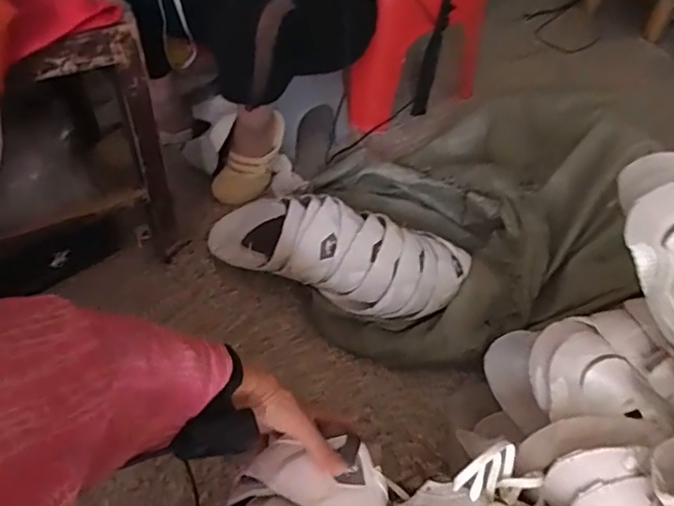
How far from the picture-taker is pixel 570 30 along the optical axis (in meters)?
1.813

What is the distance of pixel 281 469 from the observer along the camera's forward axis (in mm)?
521

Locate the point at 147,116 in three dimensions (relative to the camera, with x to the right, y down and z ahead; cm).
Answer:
(-29.3, -21.1, 87.3)

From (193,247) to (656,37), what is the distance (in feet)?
5.166

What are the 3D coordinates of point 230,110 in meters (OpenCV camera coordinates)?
(-0.201, -0.270, 1.072)

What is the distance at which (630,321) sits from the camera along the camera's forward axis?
1.980 feet

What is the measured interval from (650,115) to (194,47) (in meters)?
1.167

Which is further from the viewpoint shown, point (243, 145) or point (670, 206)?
point (243, 145)

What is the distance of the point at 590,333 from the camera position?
0.609 meters

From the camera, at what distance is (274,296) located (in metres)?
1.008

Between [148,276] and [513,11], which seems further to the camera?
[513,11]

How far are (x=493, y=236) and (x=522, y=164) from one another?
0.500ft

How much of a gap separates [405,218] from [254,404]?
749mm

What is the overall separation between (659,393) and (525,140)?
26.29 inches

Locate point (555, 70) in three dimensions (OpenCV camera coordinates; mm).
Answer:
(598, -501, 1550)

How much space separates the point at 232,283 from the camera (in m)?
1.024

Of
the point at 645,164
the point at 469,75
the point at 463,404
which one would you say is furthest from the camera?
the point at 469,75

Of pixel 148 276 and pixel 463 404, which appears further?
pixel 148 276

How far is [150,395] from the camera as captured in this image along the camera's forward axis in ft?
1.275

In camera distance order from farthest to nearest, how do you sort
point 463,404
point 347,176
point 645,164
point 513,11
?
point 513,11
point 347,176
point 463,404
point 645,164

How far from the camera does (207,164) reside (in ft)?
3.731

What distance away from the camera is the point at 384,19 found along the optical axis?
48.03 inches

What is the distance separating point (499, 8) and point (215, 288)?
1398mm
